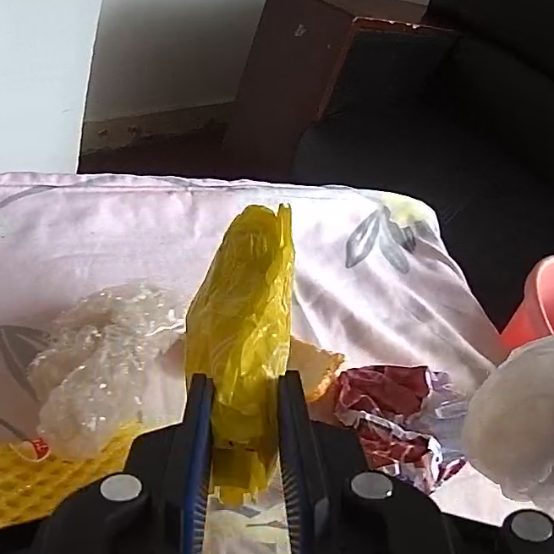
the yellow plastic wrapper near [239, 312]_width	2.7 centimeters.
